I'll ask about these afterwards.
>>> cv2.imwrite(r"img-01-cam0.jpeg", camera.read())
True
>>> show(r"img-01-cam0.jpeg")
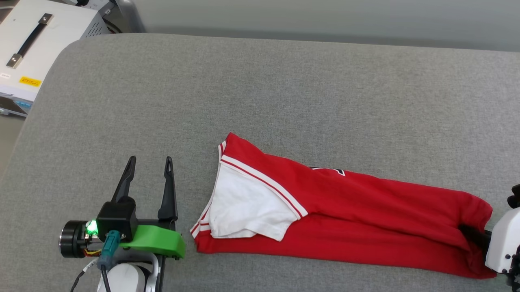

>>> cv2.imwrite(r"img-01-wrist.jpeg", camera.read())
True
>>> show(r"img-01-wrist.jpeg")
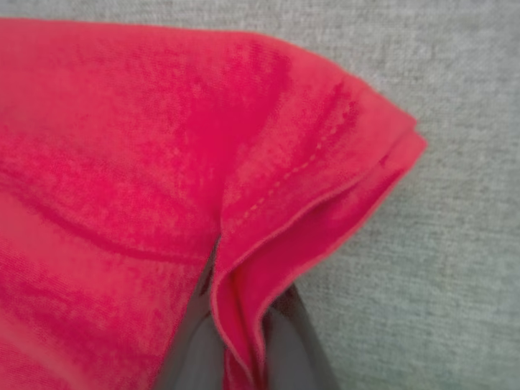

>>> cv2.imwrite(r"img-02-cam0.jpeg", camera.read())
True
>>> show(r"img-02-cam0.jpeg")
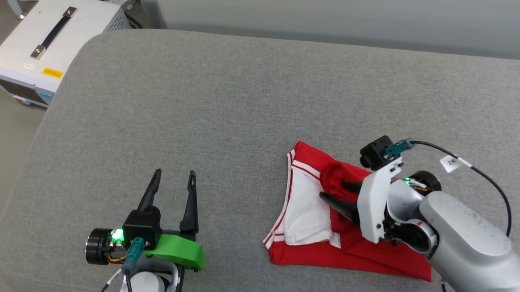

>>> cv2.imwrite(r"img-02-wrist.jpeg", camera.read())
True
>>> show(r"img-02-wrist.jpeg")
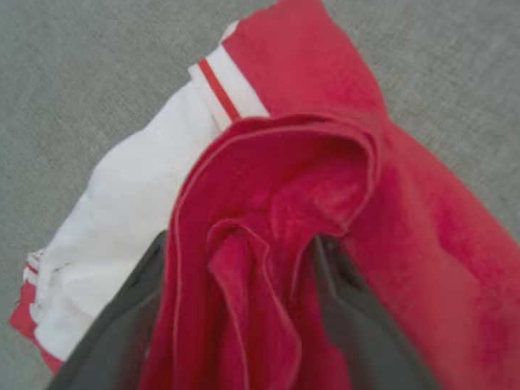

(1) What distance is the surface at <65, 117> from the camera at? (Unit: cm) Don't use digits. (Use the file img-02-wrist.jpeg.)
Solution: Nineteen centimetres.
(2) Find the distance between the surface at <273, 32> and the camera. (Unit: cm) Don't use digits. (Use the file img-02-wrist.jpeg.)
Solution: Thirteen centimetres.
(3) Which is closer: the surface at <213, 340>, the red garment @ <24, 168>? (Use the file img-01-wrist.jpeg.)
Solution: The surface at <213, 340>.
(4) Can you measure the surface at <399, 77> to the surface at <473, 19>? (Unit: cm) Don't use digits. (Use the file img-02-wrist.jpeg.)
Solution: Three centimetres.
